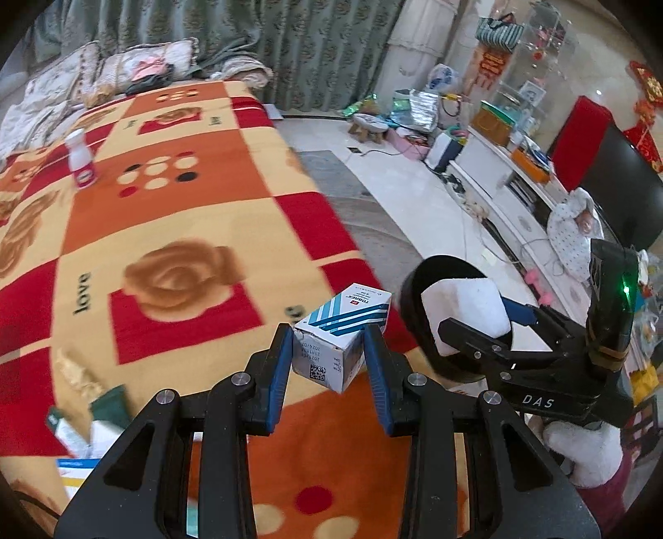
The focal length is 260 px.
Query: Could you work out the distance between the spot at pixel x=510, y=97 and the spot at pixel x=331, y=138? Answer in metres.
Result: 1.392 m
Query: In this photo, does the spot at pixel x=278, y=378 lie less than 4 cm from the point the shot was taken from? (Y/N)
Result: N
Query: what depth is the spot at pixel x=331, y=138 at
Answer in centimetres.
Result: 163.1 cm
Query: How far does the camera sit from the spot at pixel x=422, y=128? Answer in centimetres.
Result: 166.5 cm
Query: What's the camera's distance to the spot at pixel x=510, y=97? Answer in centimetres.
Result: 114.3 cm
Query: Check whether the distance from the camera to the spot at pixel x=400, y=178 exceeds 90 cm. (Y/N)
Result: Y
